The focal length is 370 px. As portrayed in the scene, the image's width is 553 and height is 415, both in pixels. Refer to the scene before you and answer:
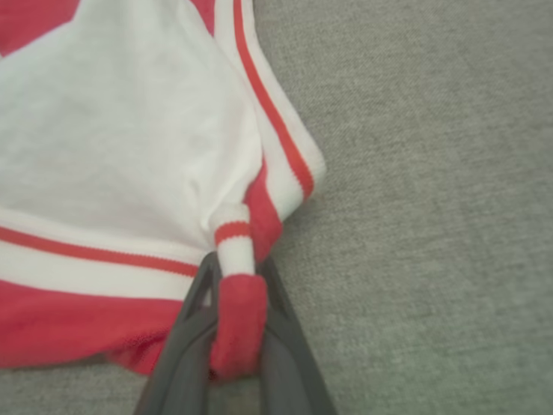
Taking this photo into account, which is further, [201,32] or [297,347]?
[201,32]

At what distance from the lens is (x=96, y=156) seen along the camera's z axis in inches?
3.83

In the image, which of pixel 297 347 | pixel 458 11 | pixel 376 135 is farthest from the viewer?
pixel 458 11

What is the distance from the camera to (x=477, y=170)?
0.106 metres

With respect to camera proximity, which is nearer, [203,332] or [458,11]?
[203,332]

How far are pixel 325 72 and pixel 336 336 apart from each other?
3.48 inches

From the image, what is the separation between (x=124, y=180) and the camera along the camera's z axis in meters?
0.096

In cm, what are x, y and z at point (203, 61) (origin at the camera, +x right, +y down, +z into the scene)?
(-2.2, -4.5, 11.3)

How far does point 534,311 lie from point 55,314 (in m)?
0.112

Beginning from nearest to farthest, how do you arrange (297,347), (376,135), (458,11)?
(297,347) → (376,135) → (458,11)

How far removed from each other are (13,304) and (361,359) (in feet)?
0.284

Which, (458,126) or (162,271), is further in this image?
(458,126)

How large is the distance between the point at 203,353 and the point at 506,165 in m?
0.092

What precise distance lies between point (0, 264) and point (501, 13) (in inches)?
7.22

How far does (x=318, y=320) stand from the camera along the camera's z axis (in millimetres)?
86

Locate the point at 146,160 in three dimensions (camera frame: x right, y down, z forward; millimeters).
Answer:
(-36, -13, 98)

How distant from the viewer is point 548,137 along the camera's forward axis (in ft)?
0.362

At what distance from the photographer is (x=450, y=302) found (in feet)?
0.289

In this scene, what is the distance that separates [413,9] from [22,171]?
14.8cm

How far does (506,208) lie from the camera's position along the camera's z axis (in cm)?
9.9

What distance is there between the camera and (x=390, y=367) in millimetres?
81

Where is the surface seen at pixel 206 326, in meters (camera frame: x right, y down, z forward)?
(-0.014, 0.024, 0.071)

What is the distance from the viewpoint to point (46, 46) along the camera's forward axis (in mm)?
106
